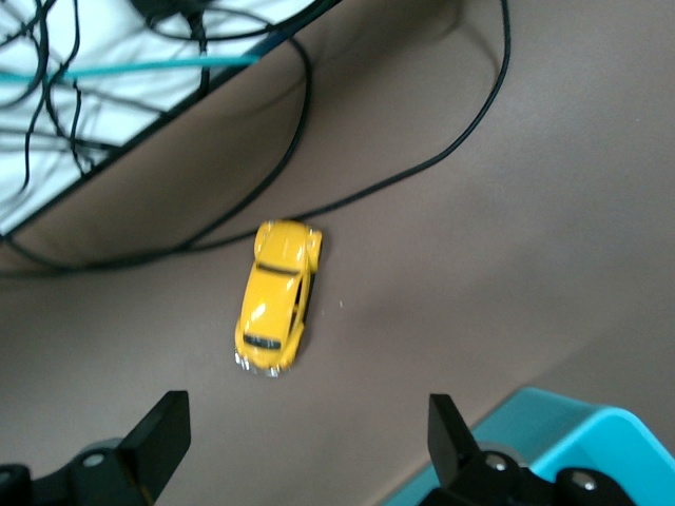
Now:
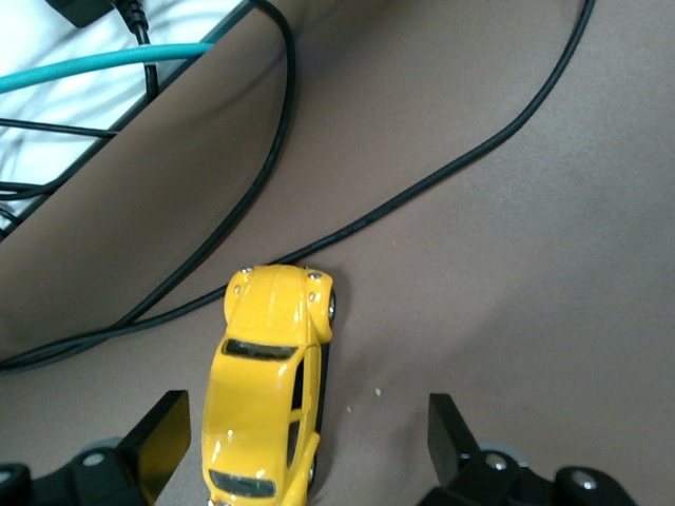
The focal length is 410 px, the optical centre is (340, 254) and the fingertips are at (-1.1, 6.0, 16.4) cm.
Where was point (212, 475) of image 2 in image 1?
[246, 336]
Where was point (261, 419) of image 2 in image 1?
[277, 306]
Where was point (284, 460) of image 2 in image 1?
[287, 330]
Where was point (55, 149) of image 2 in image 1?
[126, 117]
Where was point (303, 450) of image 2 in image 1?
[296, 329]
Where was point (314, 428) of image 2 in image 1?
[302, 319]
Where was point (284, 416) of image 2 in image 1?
[290, 307]
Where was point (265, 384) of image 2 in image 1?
[280, 289]
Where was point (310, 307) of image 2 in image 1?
[308, 249]
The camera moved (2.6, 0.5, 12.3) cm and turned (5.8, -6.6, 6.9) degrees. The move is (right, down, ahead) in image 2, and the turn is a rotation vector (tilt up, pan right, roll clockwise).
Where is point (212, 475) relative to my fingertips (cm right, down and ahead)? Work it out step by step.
Same point in image 1: (246, 336)
Lens distortion: small
Without the rotation = (246, 336) rotated by (-5.8, 6.6, -6.9) degrees = (306, 386)
Parallax in x = 306 − 212 = 94 px
Pixels from centre = 306 − 340 = -34 px
Depth = (focal length × move right − pixels from centre × move ahead) / parallax = (410 × 2.6 − (-34) × 12.3) / 94 = (1066 − (-418.2)) / 94 = 1484.2 / 94 = 15.8 cm
Right of the camera = (x − centre x) × depth / focal length = (212 − 340) × 15.8 / 410 = -4.9 cm
Down from the camera = (y − centre y) × depth / focal length = (475 − 254) × 15.8 / 410 = 8.5 cm
From the fingertips = (right, down, depth) − fingertips = (-4.9, 8.5, 15.8) − (-1.1, 6.0, 16.4) = (-3.8, 2.5, -0.6) cm
Between the fingers? no
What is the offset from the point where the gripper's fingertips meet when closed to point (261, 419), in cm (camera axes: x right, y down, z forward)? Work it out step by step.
Same point in image 1: (277, 306)
Lens distortion: small
Without the rotation = (277, 306) rotated by (-5.8, 6.6, -6.9) degrees = (333, 353)
Parallax in x = 333 − 261 = 72 px
Pixels from centre = 333 − 340 = -7 px
Depth = (focal length × move right − pixels from centre × move ahead) / parallax = (410 × 2.6 − (-7) × 12.3) / 72 = (1066 − (-86.1)) / 72 = 1152.1 / 72 = 16.0 cm
Right of the camera = (x − centre x) × depth / focal length = (261 − 340) × 16.0 / 410 = -3.1 cm
Down from the camera = (y − centre y) × depth / focal length = (419 − 254) × 16.0 / 410 = 6.4 cm
From the fingertips = (right, down, depth) − fingertips = (-3.1, 6.4, 16.0) − (-1.1, 6.0, 16.4) = (-2.0, 0.4, -0.4) cm
Between the fingers? maybe
